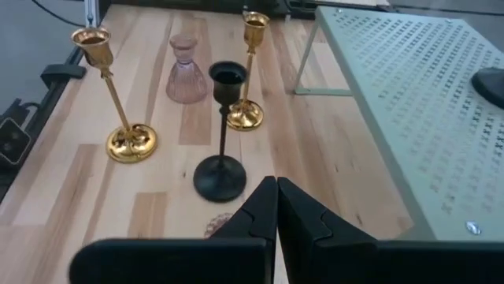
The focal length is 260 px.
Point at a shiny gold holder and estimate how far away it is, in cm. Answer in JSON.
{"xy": [131, 141], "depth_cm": 34.4}
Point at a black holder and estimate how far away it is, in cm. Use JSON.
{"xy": [219, 178], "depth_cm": 32.4}
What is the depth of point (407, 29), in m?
0.342
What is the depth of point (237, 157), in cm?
36.6
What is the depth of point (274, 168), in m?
0.362
